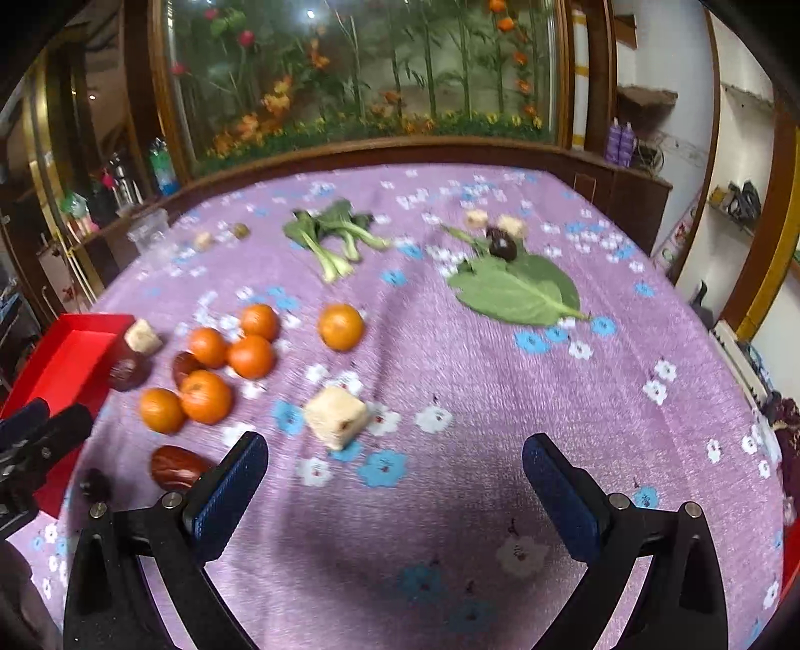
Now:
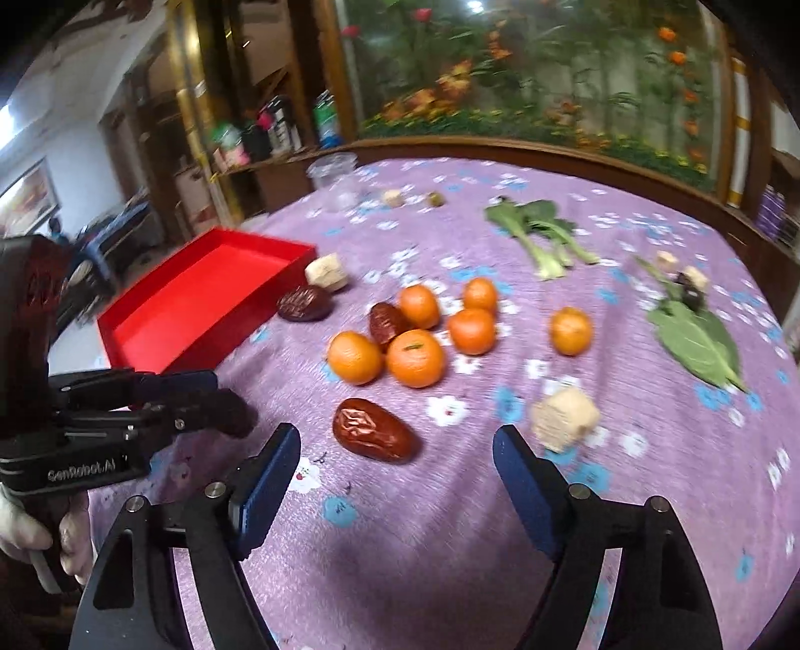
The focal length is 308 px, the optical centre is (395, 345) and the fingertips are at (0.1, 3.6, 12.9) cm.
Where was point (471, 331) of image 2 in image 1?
[245, 357]
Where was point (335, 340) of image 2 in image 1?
[142, 399]
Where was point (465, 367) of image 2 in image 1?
[252, 391]
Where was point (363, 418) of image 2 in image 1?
[166, 462]
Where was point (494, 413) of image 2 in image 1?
[274, 428]
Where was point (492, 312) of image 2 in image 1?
[267, 333]
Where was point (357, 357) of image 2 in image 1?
[160, 410]
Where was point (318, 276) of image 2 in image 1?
[135, 343]
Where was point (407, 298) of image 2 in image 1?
[194, 343]
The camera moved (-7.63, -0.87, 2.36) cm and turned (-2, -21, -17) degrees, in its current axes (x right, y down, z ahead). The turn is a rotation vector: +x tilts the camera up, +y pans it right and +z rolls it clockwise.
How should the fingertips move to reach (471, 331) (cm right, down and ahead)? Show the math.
Match in image 1: (245, 357)
Lens distortion: too large to triangulate
Depth by eye ≈ 19.8 cm
Right of the camera = (x - centre x) · depth / focal length = (471 - 395) · 19.8 / 308 = 4.9 cm
Down from the camera = (y - centre y) · depth / focal length = (331 - 345) · 19.8 / 308 = -0.9 cm
Offset = (right, down, depth) - fingertips = (4.9, -0.9, 19.8) - (0.1, 3.6, 12.9) = (4.8, -4.5, 6.9) cm
Would closing now pinch that exact spot? no
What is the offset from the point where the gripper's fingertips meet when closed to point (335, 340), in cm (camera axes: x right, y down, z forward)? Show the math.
Match in image 1: (142, 399)
Lens distortion: too large to triangulate
Depth by eye ≈ 19.5 cm
Right of the camera = (x - centre x) · depth / focal length = (335 - 395) · 19.5 / 308 = -3.8 cm
Down from the camera = (y - centre y) · depth / focal length = (340 - 345) · 19.5 / 308 = -0.3 cm
Offset = (right, down, depth) - fingertips = (-3.8, -0.3, 19.5) - (0.1, 3.6, 12.9) = (-3.9, -3.9, 6.6) cm
Would closing now pinch that exact spot? no
